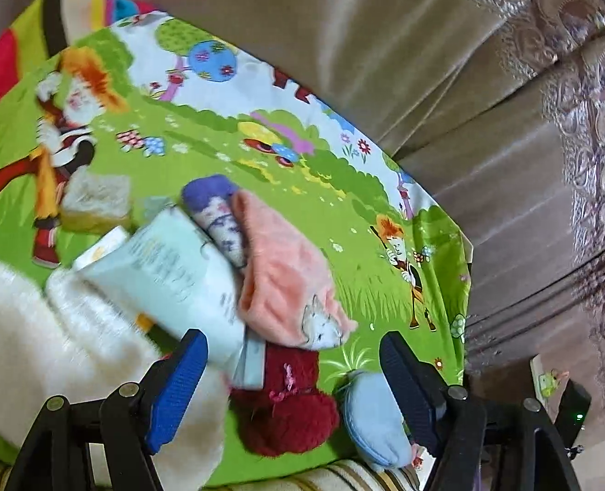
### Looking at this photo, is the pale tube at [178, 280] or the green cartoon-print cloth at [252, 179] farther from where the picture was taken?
The green cartoon-print cloth is more distant.

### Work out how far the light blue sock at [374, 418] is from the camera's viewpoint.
Around 24.4 cm.

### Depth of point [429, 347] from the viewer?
The depth is 46.2 cm.

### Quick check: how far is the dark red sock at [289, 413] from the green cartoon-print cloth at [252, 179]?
The distance is about 29.1 cm.

